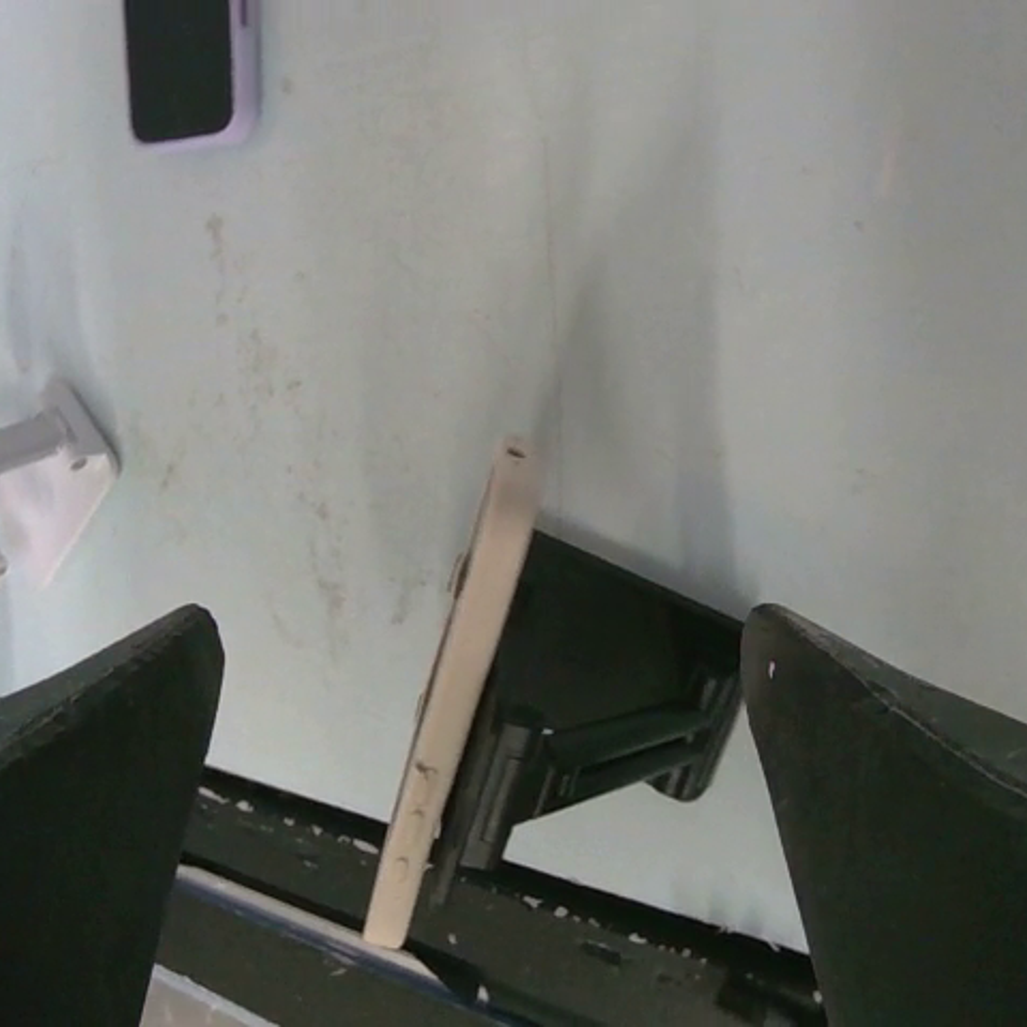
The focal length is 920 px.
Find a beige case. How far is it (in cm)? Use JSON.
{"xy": [488, 568], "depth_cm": 23.1}
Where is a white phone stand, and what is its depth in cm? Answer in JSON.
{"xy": [48, 465], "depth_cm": 48.4}
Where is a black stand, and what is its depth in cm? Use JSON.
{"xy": [602, 662], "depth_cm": 32.2}
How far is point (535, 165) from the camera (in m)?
0.329
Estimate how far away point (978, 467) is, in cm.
27.1
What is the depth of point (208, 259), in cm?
42.0
